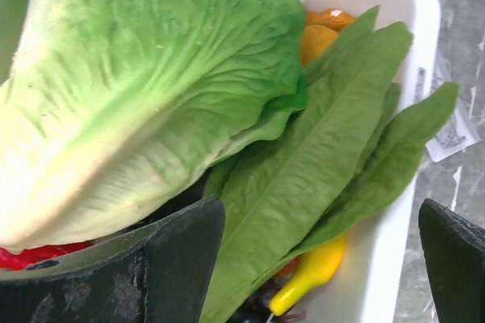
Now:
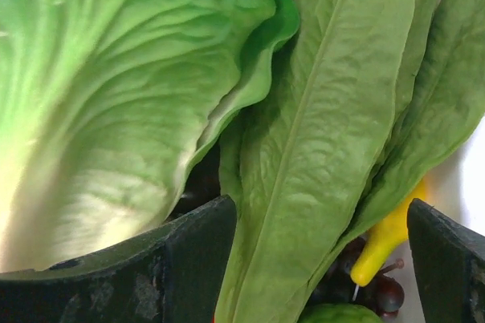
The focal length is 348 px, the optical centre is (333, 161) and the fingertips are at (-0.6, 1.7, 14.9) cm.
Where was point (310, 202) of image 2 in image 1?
[278, 218]
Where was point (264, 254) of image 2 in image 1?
[228, 250]
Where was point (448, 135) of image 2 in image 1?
[377, 201]
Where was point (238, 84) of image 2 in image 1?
[254, 126]
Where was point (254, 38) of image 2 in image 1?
[271, 103]
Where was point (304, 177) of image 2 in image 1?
[281, 199]
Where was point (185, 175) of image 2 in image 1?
[203, 170]
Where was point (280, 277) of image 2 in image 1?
[233, 272]
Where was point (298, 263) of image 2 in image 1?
[252, 263]
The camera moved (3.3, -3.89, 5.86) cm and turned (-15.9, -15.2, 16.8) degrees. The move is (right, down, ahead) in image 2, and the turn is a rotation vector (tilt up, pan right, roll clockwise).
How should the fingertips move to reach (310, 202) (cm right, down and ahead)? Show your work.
Same point in image 1: (278, 218)
Lens distortion: small
With the camera's turn undone = (278, 218) rotated by (15.9, 15.2, -16.8) degrees = (375, 121)
Shift in y = 121 - 202 = -81 px
Pixels from centre = 121 - 161 = -40 px
Depth = (focal length · move down - pixels from centre · move ahead) / shift = (348 · (-3.89) - (-40) · 5.86) / (-81) = (-1353.72 - (-234.4)) / (-81) = -1119.32 / (-81) = 13.8 cm
Right of the camera = (x - centre x) · depth / focal length = (310 - 333) · 13.8 / 348 = -0.9 cm
Down from the camera = (y - centre y) · depth / focal length = (202 - 161) · 13.8 / 348 = 1.6 cm
Offset = (right, down, depth) - fingertips = (-0.9, 1.6, 13.8) - (-0.6, 1.7, 14.9) = (-0.3, -0.1, -1.1) cm
Between the fingers? yes
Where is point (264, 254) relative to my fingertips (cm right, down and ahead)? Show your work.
Same point in image 1: (228, 250)
Lens distortion: small
With the camera's turn undone = (228, 250) rotated by (15.9, 15.2, -16.8) degrees = (339, 162)
Shift in y = 162 - 254 = -92 px
Pixels from centre = 162 - 161 = 1 px
Depth = (focal length · move down - pixels from centre · move ahead) / shift = (348 · (-3.89) - 1 · 5.86) / (-92) = (-1353.72 - 5.86) / (-92) = -1359.58 / (-92) = 14.8 cm
Right of the camera = (x - centre x) · depth / focal length = (264 - 333) · 14.8 / 348 = -2.9 cm
Down from the camera = (y - centre y) · depth / focal length = (254 - 161) · 14.8 / 348 = 4.0 cm
Offset = (right, down, depth) - fingertips = (-2.9, 4.0, 14.8) - (-0.6, 1.7, 14.9) = (-2.3, 2.3, -0.1) cm
Between the fingers? maybe
